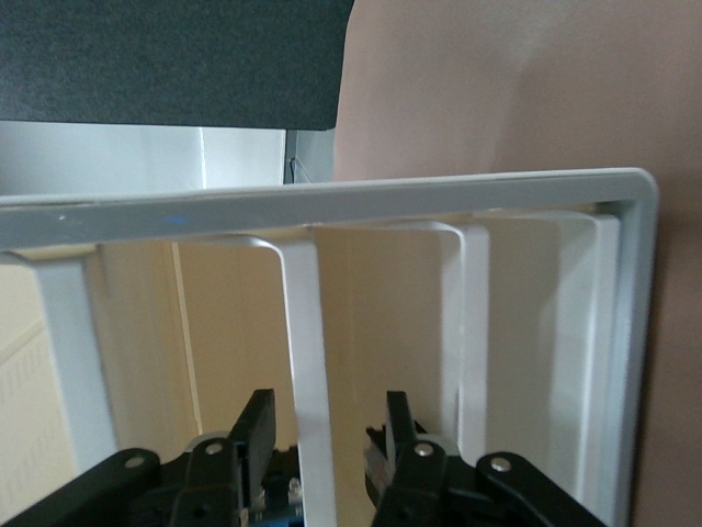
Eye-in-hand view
The spot at x=29, y=232 appears at a camera distance of 11 centimetres.
The estimated depth of the spot at x=540, y=195 from the camera is 16 centimetres.
The z-distance from the camera to the spot at x=625, y=296 is 18 centimetres.
From the viewpoint of this photo, the spot at x=359, y=387 is 23 centimetres away.
